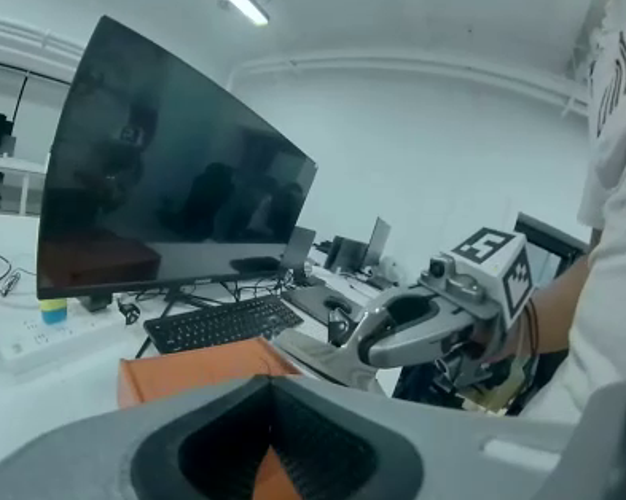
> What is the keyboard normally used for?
It is used for typing text and commands into a computer.
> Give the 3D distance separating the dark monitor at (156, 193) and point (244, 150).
199 mm.
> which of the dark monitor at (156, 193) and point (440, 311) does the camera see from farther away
The dark monitor at (156, 193).
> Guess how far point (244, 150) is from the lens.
446 mm.
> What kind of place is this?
An office or lab workspace
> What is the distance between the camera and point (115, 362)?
282 mm.
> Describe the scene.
A large dark monitor stands on a white desk with a black keyboard, cables and an orange box-like object. A grey gripper carrying a black-and-white marker cube is on the right, next to a person in light clothing. More screens and desks are visible in the background.
